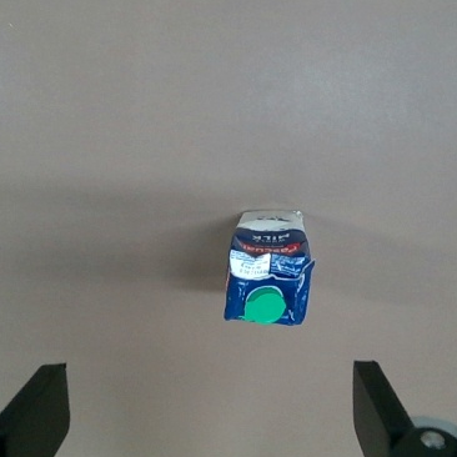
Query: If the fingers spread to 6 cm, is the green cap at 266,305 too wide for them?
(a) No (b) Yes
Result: a
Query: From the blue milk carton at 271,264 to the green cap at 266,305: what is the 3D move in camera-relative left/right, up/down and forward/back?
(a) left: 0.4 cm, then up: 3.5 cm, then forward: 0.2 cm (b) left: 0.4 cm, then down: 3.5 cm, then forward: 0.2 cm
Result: b
